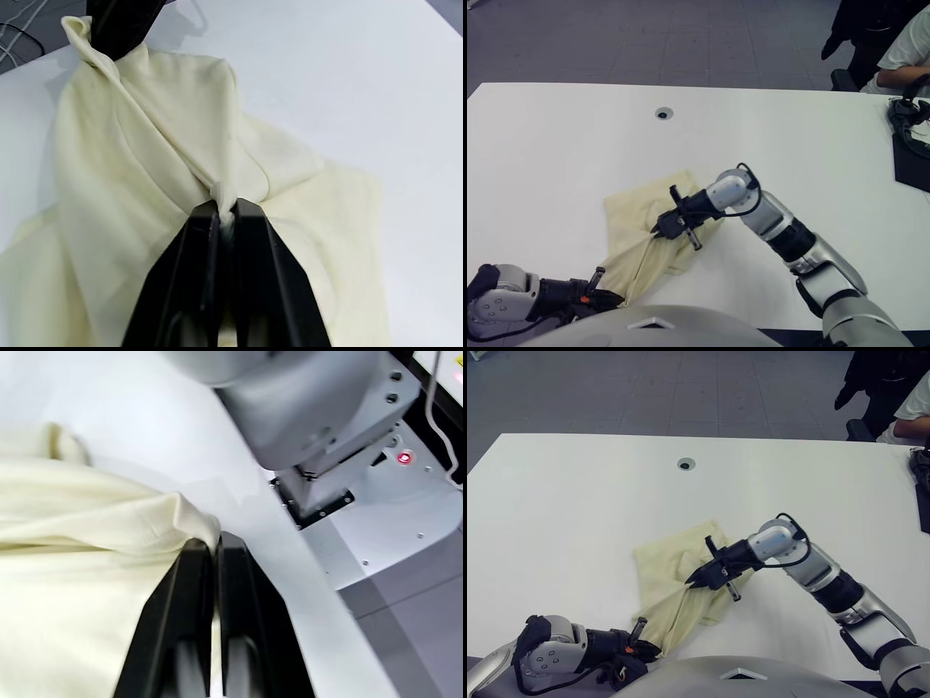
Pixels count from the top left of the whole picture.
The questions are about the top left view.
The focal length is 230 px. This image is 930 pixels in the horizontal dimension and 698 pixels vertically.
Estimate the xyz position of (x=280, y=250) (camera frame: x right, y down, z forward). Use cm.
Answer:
(1.4, 2.2, 6.5)

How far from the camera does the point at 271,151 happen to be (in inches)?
5.83

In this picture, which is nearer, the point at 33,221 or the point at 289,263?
the point at 289,263

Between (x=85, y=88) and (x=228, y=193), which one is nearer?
(x=228, y=193)

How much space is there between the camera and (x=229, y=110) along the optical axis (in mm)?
141

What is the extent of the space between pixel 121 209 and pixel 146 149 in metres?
0.034

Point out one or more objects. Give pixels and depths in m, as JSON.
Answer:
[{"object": "T-shirt", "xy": [162, 145], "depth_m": 0.120}]

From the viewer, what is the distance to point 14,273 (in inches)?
3.81

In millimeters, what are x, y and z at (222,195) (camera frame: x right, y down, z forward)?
(-4, 9, 95)

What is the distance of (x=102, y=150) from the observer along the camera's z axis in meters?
0.119

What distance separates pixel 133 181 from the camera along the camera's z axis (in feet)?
0.368

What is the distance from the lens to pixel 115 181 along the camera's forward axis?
11.1cm

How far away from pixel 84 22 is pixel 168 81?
56 millimetres

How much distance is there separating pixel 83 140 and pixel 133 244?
0.208 ft

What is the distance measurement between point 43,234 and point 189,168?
72 mm

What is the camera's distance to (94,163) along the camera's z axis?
11.5 cm

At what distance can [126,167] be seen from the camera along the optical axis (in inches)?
4.53

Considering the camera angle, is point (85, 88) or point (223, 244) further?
point (85, 88)
